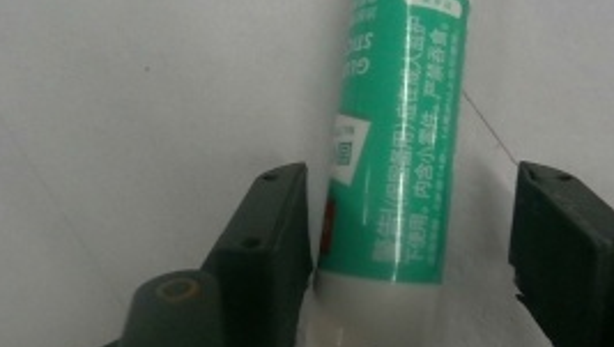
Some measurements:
[INFO] sensor-to-spot at pixel (217, 171) distance: 12.0 cm
[INFO] camera depth of the spot at pixel (178, 106): 12.2 cm
[INFO] straight-line distance the spot at pixel (334, 76) to the spot at pixel (555, 237): 6.4 cm
[INFO] the spot at pixel (203, 175) depth (from camera): 12.1 cm
[INFO] estimated depth of the spot at pixel (497, 8): 11.4 cm
